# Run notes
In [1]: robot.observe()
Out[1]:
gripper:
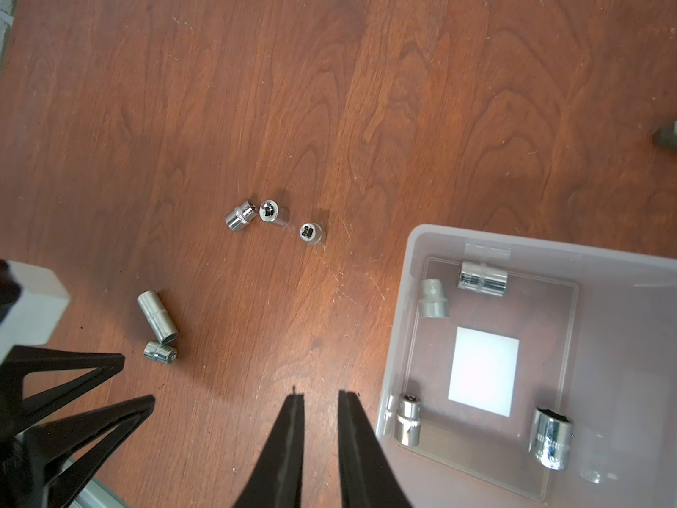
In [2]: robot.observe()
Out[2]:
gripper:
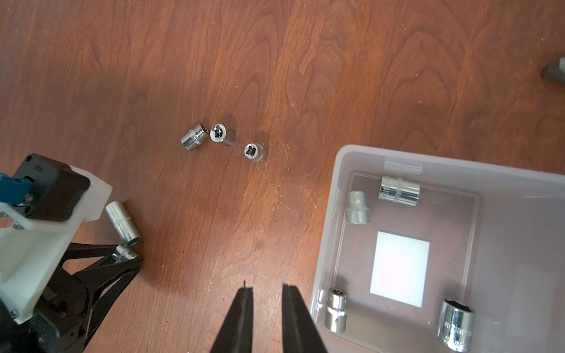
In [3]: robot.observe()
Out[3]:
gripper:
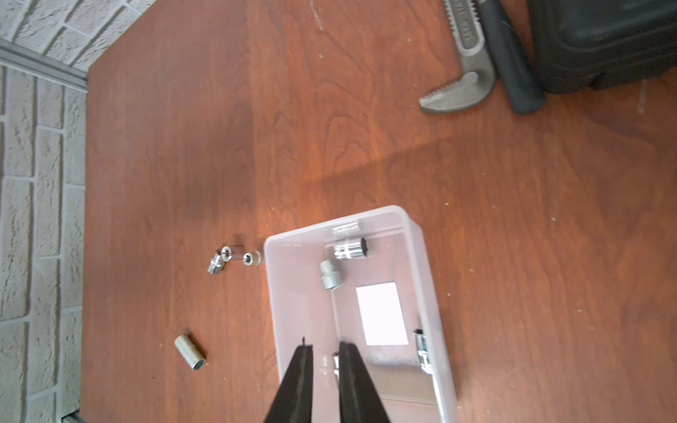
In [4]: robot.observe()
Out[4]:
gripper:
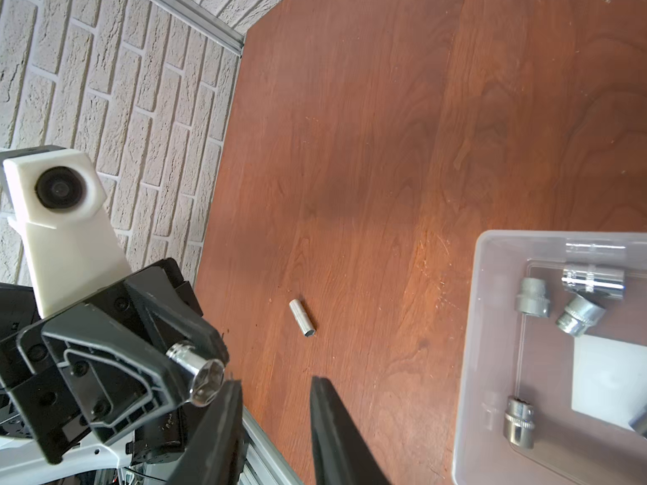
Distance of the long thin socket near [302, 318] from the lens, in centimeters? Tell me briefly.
Looks like 37.0 cm.
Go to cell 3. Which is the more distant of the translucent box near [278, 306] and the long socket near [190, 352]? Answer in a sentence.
The long socket is farther.
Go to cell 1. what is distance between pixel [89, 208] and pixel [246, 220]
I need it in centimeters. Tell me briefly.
Roughly 21.6 cm.
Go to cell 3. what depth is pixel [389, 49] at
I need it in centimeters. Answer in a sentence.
I'd say 23.4 cm.
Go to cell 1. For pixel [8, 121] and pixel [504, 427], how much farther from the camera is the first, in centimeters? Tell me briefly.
by 17.8 cm
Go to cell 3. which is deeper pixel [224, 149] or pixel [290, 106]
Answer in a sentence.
Pixel [224, 149] sits farther back.
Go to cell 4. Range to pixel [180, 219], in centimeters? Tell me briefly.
69.2 cm, roughly.
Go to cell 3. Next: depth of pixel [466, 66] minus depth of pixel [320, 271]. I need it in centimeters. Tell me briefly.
Roughly -4.7 cm.
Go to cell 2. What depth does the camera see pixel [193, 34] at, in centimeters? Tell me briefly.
About 24.8 cm from the camera.
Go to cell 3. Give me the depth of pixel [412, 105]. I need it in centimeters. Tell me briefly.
22.2 cm from the camera.
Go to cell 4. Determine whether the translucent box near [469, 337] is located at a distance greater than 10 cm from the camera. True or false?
true
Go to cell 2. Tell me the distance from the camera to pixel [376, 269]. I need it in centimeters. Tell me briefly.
19.6 cm.
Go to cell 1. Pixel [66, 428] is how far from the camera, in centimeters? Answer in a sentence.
I'd say 15.7 cm.
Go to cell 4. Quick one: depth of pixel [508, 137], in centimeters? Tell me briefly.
About 25.6 cm from the camera.
